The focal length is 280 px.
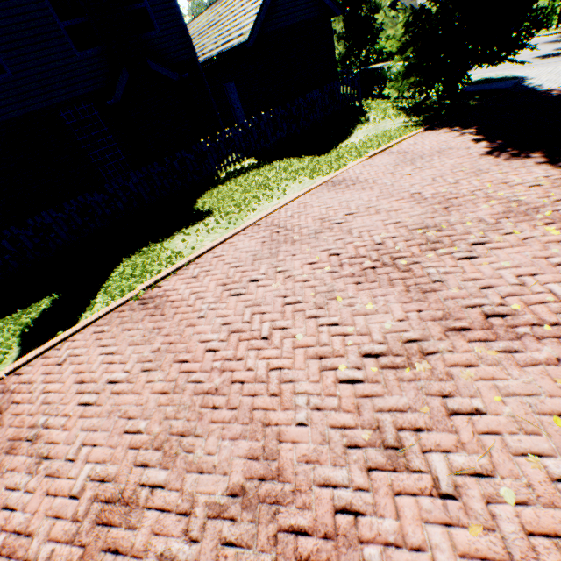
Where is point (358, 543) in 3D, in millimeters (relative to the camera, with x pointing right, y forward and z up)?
(593, 2145, -2007)

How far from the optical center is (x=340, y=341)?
3598mm

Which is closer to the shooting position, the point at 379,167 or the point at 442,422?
the point at 442,422

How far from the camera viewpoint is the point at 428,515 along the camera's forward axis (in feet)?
7.08

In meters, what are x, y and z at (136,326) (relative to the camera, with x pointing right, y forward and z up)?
(-2.56, 4.99, -0.82)

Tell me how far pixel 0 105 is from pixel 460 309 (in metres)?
13.5

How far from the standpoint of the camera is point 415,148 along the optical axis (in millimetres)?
8484

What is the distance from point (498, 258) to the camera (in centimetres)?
401

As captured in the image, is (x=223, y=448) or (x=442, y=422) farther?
(x=223, y=448)

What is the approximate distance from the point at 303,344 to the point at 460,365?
176 cm

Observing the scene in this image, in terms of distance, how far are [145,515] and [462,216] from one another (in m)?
6.14

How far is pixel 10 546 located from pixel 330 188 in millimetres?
8035

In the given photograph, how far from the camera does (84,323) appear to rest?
17.6 feet

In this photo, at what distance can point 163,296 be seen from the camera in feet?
18.0

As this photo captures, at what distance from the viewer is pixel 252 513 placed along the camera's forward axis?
246cm

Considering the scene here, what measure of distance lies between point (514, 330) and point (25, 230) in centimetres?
1106

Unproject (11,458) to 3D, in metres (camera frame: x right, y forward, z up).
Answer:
(-3.40, 3.55, -2.26)

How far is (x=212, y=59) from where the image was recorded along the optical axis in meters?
14.2

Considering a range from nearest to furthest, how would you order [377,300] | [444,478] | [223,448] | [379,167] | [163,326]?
[444,478] < [223,448] < [377,300] < [163,326] < [379,167]

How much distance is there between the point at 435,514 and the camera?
215 centimetres

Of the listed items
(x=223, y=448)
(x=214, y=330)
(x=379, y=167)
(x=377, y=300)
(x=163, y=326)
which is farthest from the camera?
(x=379, y=167)

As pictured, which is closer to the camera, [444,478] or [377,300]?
[444,478]

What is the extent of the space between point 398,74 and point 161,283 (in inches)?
703
